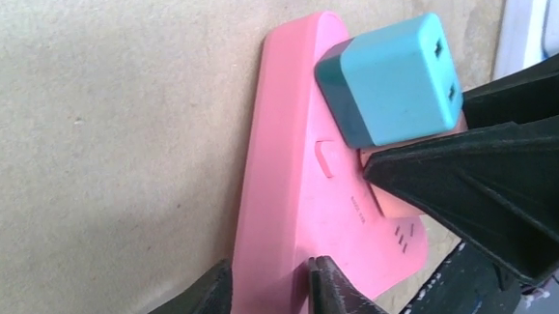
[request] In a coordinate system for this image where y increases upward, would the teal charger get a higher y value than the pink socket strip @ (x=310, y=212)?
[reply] yes
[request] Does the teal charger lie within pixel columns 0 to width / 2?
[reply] no
